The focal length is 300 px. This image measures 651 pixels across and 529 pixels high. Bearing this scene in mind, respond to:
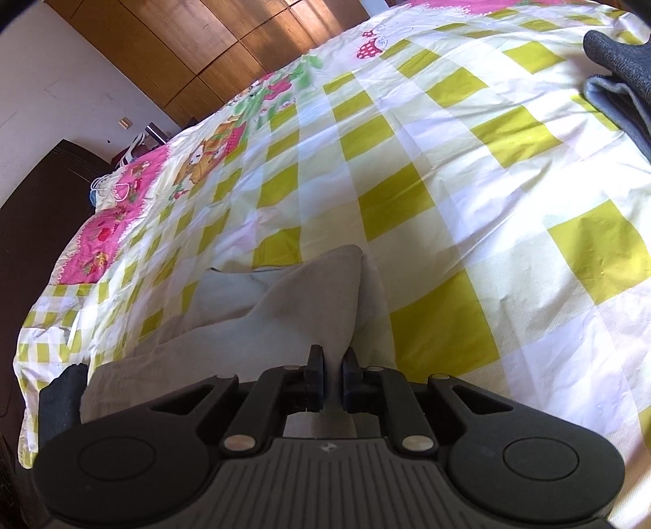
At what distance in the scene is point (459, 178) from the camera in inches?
7.41

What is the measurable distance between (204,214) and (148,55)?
223.0 centimetres

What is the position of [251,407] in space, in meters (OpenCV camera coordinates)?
(-0.019, 0.031, 0.070)

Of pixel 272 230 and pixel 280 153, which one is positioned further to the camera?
pixel 280 153

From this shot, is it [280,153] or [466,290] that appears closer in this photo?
[466,290]

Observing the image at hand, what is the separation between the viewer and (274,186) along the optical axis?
1.102ft

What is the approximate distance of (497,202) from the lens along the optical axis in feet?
0.537

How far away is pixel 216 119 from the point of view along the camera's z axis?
2.936 feet

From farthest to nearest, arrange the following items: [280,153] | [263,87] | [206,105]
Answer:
1. [206,105]
2. [263,87]
3. [280,153]

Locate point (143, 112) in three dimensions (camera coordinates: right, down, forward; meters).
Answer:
(-1.409, -1.300, 1.725)

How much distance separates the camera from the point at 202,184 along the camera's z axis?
1.772ft

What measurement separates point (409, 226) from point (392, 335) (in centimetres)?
7.5

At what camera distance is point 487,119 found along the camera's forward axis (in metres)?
0.195

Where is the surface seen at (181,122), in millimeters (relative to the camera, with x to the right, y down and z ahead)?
(-1195, -1307, 2000)

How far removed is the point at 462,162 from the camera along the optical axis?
0.630ft

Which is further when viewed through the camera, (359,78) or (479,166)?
(359,78)

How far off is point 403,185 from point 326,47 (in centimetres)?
76.0

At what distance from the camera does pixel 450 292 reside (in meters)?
0.162

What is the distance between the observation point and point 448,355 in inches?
5.75

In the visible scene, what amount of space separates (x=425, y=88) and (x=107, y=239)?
102.8cm

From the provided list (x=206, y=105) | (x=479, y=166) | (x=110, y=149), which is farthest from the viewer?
(x=206, y=105)

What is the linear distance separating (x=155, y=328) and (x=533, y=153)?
1.346 ft

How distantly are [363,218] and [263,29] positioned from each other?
7.070ft
